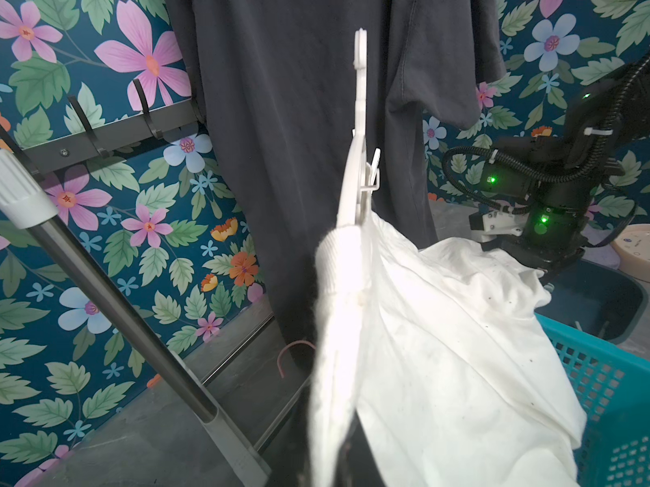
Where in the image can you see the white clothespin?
(375,169)

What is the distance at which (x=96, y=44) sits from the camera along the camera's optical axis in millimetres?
368

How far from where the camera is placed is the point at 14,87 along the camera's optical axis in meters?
0.329

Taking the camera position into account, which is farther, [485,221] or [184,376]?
[485,221]

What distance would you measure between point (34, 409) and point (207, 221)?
1.230 ft

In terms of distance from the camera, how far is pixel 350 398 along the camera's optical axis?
7.3 centimetres

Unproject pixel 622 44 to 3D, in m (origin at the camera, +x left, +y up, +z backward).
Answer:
(-0.540, 0.337, -0.486)

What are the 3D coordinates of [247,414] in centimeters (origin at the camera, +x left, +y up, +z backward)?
(12.4, -25.6, -43.5)

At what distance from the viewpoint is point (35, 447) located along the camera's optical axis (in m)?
0.432

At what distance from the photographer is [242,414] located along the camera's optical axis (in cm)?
43.6

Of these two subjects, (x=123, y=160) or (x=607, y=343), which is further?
(x=123, y=160)

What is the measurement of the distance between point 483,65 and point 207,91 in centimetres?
36.1

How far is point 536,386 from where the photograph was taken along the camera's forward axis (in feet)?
0.894

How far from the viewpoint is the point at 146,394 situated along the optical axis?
504 millimetres

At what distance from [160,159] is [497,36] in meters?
0.511

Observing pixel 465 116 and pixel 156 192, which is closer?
pixel 465 116

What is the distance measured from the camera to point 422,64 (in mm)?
315

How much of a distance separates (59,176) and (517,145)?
24.49 inches
